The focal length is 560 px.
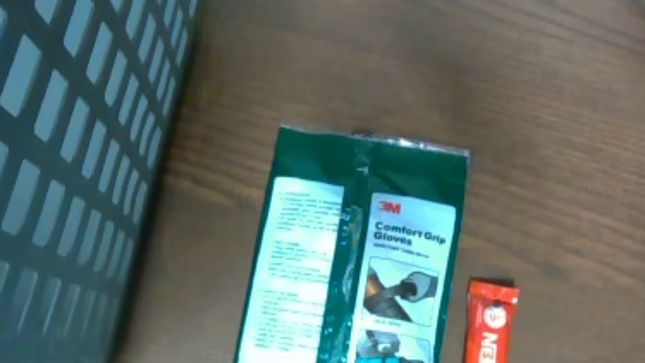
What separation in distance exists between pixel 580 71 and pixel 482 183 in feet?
0.409

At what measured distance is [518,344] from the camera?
0.362m

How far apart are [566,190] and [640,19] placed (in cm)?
16.5

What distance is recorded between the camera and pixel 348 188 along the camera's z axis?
39.0 cm

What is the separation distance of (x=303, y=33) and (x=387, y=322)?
22.9 cm

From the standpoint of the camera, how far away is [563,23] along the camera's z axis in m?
0.440

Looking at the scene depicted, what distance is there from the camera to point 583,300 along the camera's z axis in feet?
1.213

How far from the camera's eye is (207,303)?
0.378m

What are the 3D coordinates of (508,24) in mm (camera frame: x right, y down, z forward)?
(148, -124, 441)

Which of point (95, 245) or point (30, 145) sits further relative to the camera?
point (95, 245)

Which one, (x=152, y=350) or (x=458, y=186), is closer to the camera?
(x=152, y=350)

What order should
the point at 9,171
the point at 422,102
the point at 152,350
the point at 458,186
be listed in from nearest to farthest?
the point at 9,171 < the point at 152,350 < the point at 458,186 < the point at 422,102

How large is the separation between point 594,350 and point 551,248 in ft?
0.246

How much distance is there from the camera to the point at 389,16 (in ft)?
1.460

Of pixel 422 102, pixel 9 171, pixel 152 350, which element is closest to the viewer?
pixel 9 171

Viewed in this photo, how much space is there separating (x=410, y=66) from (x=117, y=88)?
0.752ft

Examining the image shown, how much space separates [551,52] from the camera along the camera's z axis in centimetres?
43.2

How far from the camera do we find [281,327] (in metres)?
0.360

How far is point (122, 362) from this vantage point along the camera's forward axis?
14.45 inches

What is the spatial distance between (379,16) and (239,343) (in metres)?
0.267

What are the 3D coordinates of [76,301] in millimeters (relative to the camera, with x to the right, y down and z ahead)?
(-116, 58, 273)

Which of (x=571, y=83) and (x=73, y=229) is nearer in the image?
(x=73, y=229)

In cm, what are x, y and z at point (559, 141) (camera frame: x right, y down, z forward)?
(17.9, -3.0, 40.8)
